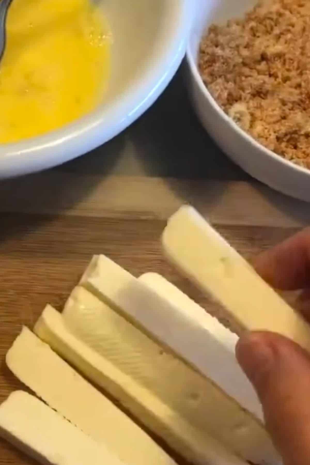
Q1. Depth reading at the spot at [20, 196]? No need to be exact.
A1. 44 centimetres

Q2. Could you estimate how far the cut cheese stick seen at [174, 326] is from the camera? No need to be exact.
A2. 39 centimetres

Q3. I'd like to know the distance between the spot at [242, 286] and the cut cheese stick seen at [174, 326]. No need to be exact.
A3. 4 centimetres

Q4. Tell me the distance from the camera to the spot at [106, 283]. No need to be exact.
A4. 40 centimetres

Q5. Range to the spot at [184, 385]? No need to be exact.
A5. 40 centimetres

